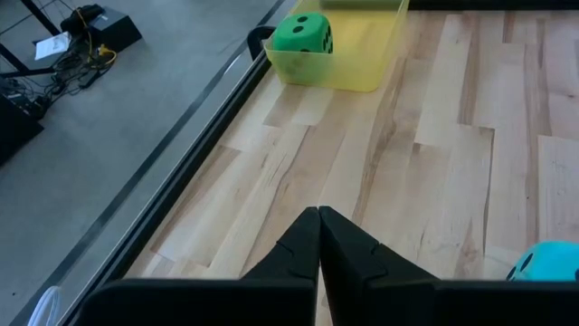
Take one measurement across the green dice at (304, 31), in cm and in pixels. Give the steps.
Actual size ≈ 8.7 cm
Opposite edges: (275, 30), (331, 33)
Apparent size = √((331 − 275)² + (33 − 30)²) = 56 px
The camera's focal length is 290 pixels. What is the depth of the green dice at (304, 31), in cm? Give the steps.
Depth = focal length × actual size ÷ apparent size = 290 × 8.7 ÷ 56 = 45.1 cm
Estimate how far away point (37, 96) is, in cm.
249.3
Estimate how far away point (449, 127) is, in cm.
37.3
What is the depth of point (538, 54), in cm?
41.5
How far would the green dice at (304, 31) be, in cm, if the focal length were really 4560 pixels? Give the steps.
Depth = focal length × actual size ÷ apparent size = 4560 × 8.7 ÷ 56 = 708.4 cm
